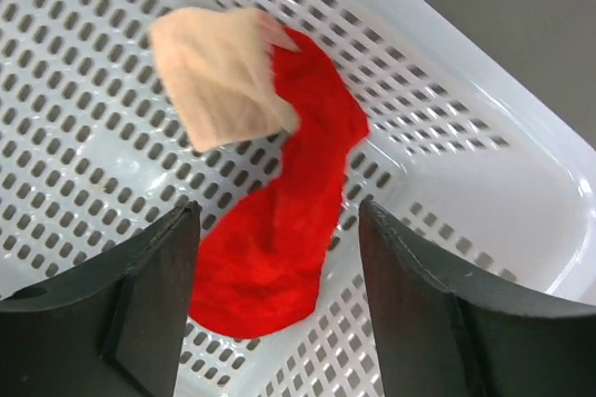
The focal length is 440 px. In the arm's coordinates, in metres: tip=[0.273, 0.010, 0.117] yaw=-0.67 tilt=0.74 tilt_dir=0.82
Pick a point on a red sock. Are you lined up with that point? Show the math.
Red sock: at (260, 261)
Spot straight below the gripper: (266, 167)
Offset right in the image: about -0.005 m
Offset up in the image: about -0.042 m
Image right, in the arm's axes = (cos(yaw), sin(yaw)) = (cos(-0.67), sin(-0.67)) = (0.784, -0.621)
Image up, in the arm's axes = (-sin(yaw), cos(yaw)) = (0.621, 0.784)
Move = offset right * image right + offset up * image up = -0.005 * (0.784, -0.621) + (-0.042) * (0.621, 0.784) = (-0.030, -0.030) m
Target = tip + move = (0.273, 0.010) + (-0.030, -0.030) = (0.243, -0.020) m
Length of the move = sqrt((-0.030)^2 + (-0.030)^2) = 0.042 m
Lined up (within 0.02 m)? 0.042 >= 0.02, so no
